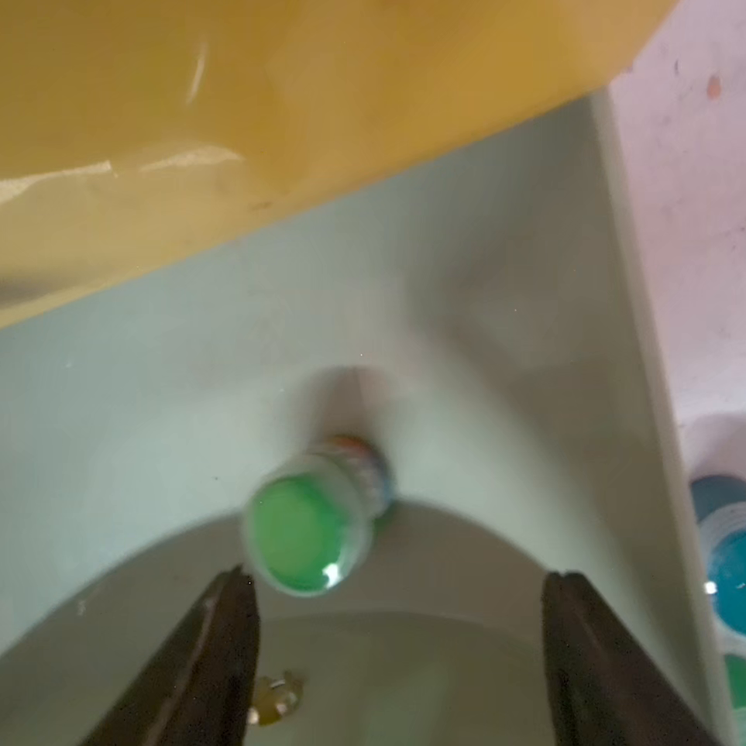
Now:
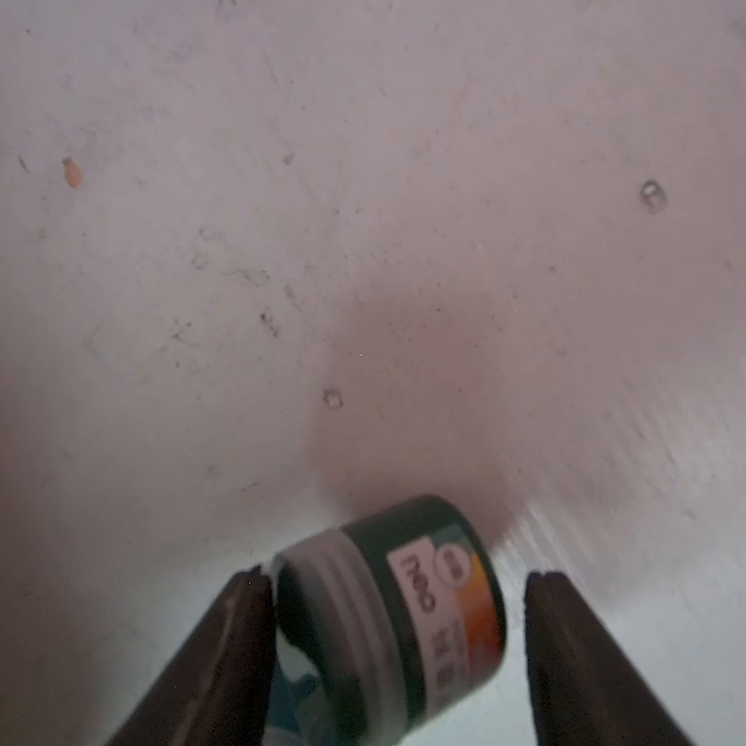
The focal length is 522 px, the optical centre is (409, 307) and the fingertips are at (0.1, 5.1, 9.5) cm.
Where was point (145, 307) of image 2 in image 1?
[726, 200]
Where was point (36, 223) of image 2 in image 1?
[666, 111]
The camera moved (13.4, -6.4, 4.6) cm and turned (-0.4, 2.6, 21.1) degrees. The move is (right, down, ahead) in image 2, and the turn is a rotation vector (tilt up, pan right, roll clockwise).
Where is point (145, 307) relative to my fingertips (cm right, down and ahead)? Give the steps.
Match in image 1: (726, 200)
Lens distortion: small
With the camera's turn undone = (726, 200) rotated by (0.4, -2.6, -21.1) degrees = (637, 98)
Shift in x = 637 - 145 = 492 px
Pixels from centre = 637 - 409 = 228 px
Depth = (focal length * move right - pixels from centre * move ahead) / shift = (522 * 13.4 - 228 * 4.6) / 492 = (6994.8 - 1048.8) / 492 = 5946 / 492 = 12.1 cm
Right of the camera = (x - centre x) * depth / focal length = (145 - 409) * 12.1 / 522 = -6.1 cm
Down from the camera = (y - centre y) * depth / focal length = (307 - 307) * 12.1 / 522 = 0.0 cm
From the fingertips = (right, down, depth) - fingertips = (-6.1, 0.0, 12.1) - (0.1, 5.1, 9.5) = (-6.2, -5.1, 2.6) cm
Would the fingertips close on that exact spot? no
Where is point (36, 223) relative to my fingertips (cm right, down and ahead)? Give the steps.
Match in image 1: (666, 111)
Lens distortion: small
With the camera's turn undone = (666, 111) rotated by (0.4, -2.6, -21.1) degrees = (552, 36)
Shift in x = 552 - 36 = 516 px
Pixels from centre = 552 - 409 = 143 px
Depth = (focal length * move right - pixels from centre * move ahead) / shift = (522 * 13.4 - 143 * 4.6) / 516 = (6994.8 - 657.8) / 516 = 6337 / 516 = 12.3 cm
Right of the camera ~ -8.8 cm
Down from the camera ~ -1.8 cm
From the fingertips = (right, down, depth) - fingertips = (-8.8, -1.8, 12.3) - (0.1, 5.1, 9.5) = (-8.9, -6.9, 2.8) cm
Would the fingertips close on that exact spot? no
